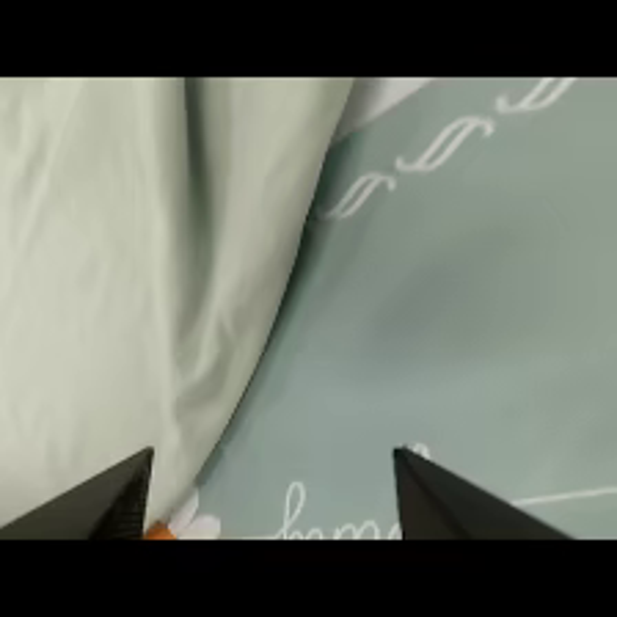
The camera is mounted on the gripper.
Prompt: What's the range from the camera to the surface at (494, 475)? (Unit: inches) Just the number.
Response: 8.7

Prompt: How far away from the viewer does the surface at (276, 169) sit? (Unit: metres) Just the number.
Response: 0.242

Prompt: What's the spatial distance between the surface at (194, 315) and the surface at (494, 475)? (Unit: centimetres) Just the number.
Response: 14.6

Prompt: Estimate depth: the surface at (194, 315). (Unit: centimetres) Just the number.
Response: 29.1

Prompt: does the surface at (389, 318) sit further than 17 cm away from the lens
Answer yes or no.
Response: Yes

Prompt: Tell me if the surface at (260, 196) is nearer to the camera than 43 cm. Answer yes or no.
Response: Yes

